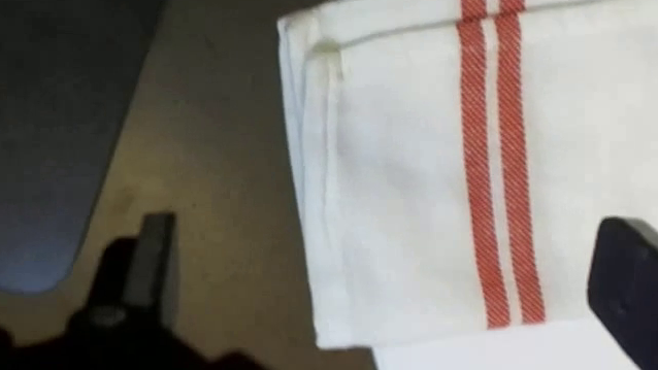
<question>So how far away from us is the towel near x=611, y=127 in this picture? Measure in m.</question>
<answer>0.304</answer>
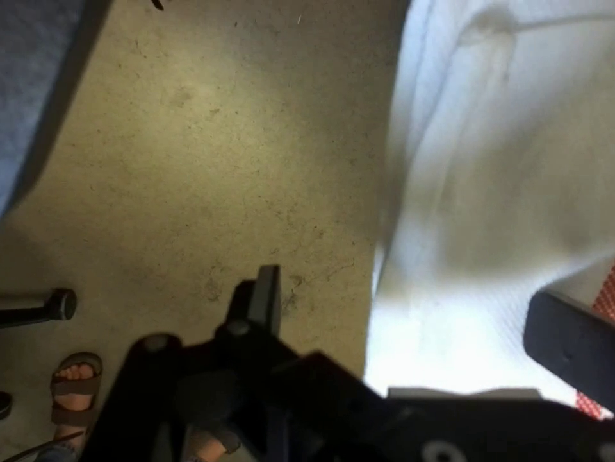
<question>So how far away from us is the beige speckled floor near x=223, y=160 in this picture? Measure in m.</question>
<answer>0.982</answer>
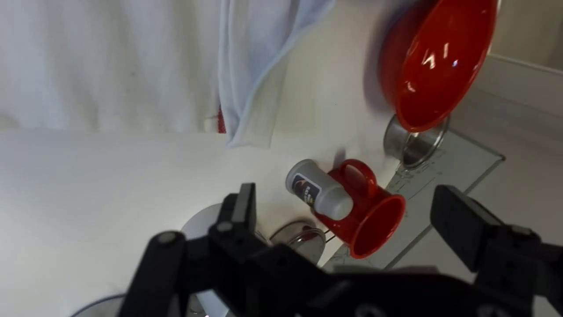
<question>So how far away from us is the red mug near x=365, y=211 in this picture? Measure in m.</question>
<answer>0.369</answer>
